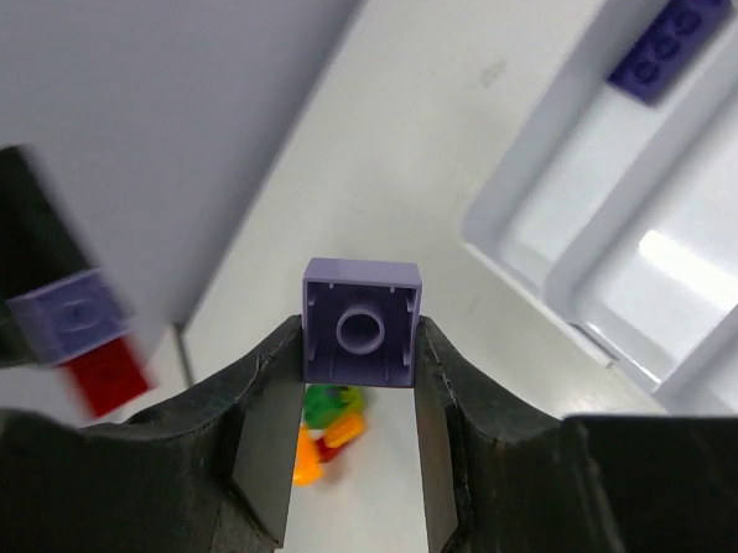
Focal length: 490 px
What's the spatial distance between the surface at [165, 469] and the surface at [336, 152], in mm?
506 mm.
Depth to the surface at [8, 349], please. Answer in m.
0.254 m.
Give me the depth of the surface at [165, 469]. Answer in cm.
5.2 cm.
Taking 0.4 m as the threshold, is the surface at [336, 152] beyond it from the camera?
Yes.
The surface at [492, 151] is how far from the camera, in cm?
37.1 cm.
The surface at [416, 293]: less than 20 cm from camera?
Yes.
